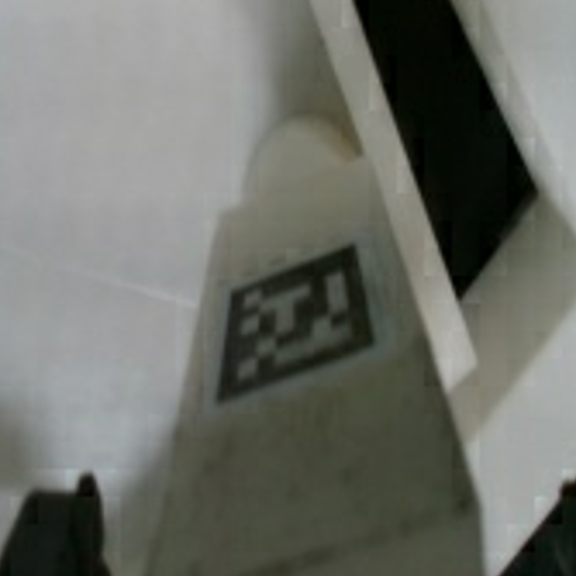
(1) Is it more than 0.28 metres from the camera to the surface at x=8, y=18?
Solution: No.
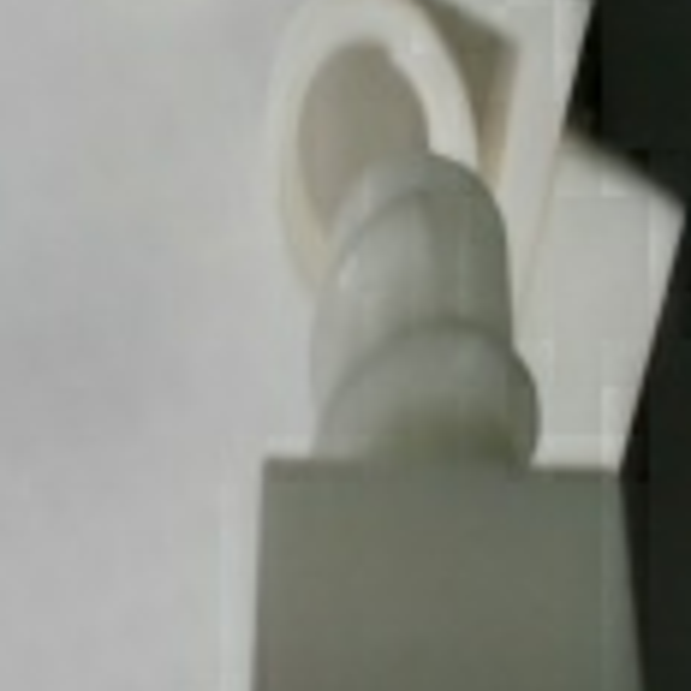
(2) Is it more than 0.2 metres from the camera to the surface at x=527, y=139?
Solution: No.
